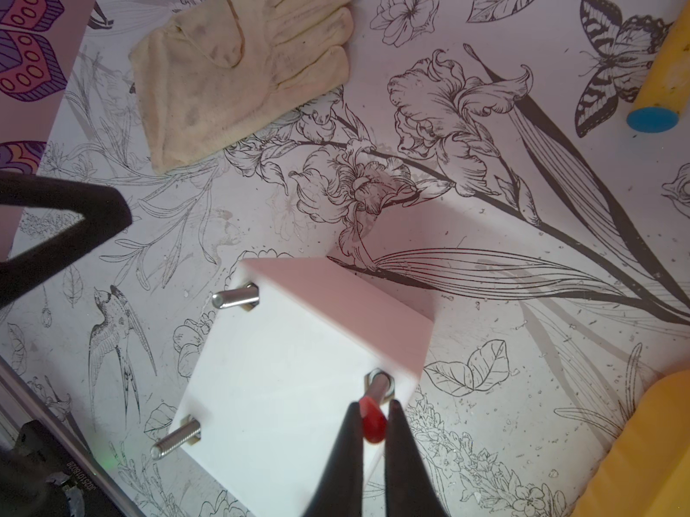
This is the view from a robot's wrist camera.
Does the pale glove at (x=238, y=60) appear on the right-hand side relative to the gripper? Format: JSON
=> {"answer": false}
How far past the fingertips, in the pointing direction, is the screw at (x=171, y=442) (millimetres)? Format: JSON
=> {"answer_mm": 29}
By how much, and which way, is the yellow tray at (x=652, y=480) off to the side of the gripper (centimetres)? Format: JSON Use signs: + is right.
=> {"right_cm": 14.4}
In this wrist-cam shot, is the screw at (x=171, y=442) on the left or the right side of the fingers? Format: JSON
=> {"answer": "left"}
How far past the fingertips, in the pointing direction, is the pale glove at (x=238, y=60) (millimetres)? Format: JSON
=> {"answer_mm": 261}
